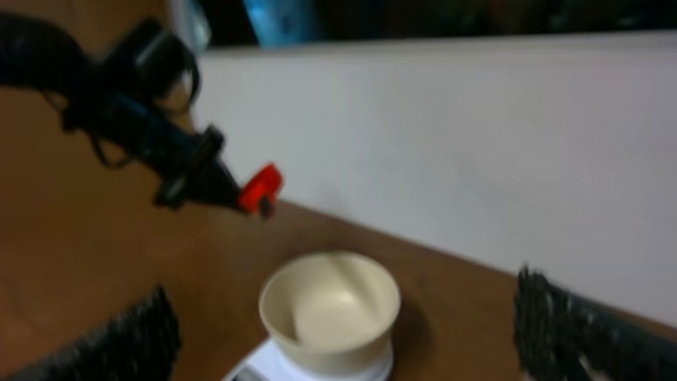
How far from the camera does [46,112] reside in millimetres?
782

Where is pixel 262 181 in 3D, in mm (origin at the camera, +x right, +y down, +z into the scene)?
(-84, -8, 400)

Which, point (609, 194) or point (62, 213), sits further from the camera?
point (62, 213)

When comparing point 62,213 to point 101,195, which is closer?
point 62,213

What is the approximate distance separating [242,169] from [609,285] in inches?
33.74

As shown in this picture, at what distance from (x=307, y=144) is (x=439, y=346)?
0.506 meters

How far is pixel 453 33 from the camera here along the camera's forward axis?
0.529 metres

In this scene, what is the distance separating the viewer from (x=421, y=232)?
68.8 cm

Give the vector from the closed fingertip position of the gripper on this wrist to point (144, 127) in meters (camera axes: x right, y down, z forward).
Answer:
(-0.188, -0.095, 0.241)

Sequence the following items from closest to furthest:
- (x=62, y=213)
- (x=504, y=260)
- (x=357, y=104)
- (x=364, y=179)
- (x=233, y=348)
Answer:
1. (x=233, y=348)
2. (x=504, y=260)
3. (x=357, y=104)
4. (x=364, y=179)
5. (x=62, y=213)

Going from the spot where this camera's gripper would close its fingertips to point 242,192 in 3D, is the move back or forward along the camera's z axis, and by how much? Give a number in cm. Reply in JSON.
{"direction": "forward", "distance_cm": 30.1}

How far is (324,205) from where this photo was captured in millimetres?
833

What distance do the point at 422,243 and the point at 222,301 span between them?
1.256 ft

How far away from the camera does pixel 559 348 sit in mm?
69

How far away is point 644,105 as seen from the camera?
1.392 feet

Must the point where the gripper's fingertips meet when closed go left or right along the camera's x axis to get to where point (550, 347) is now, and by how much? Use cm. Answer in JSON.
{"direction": "right", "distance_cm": 4.5}

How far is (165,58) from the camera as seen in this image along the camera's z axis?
33.8 cm

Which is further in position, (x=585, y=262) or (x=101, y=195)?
(x=101, y=195)

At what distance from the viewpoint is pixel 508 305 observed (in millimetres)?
514

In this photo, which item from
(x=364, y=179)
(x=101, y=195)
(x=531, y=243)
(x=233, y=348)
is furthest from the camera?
(x=101, y=195)

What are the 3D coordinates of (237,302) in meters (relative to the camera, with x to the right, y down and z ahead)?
(-0.158, 0.183, 0.554)

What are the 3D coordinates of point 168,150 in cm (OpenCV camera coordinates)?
(-17.0, -3.9, 34.8)

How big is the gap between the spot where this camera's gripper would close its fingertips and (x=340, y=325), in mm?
377

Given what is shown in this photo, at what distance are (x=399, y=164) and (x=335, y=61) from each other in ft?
0.774

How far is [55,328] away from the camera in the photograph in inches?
20.61

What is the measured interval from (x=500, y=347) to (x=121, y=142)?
1.670ft

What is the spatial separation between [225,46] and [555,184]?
0.808 m
